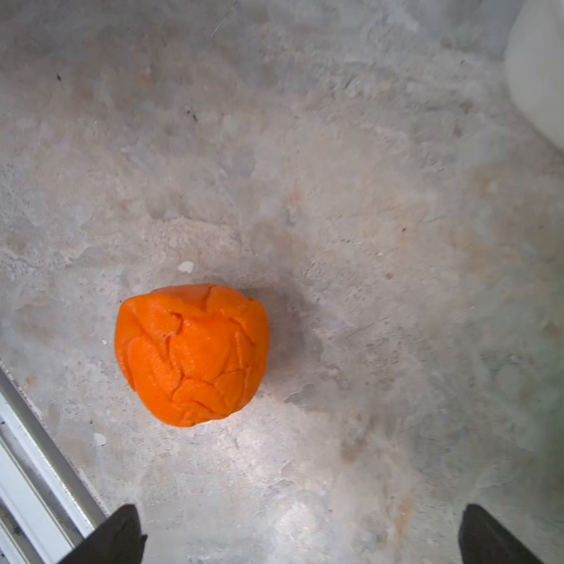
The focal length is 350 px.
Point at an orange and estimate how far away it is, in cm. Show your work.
Pixel: (193, 354)
Opposite edges: (118, 363), (268, 347)
Apparent size = √((268 - 118)² + (363 - 347)²) = 151 px
Actual size ≈ 6.9 cm
Distance from the camera = focal length · actual size / apparent size = 350 · 6.9 / 151 = 16.0 cm
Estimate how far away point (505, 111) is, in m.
0.19
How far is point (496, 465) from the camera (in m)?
0.19
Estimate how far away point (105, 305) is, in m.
0.22
